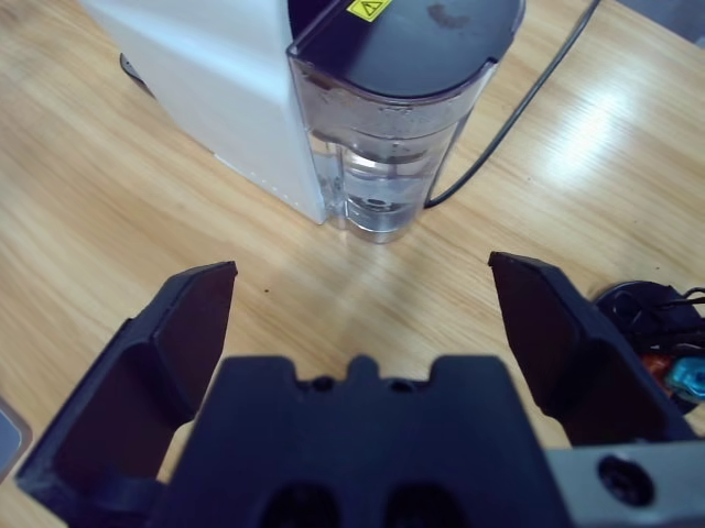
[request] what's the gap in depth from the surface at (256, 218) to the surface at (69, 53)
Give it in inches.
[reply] 1.9 inches.
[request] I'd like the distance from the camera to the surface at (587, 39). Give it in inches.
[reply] 13.7 inches.
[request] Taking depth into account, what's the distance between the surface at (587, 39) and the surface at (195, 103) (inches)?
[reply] 16.0 inches.
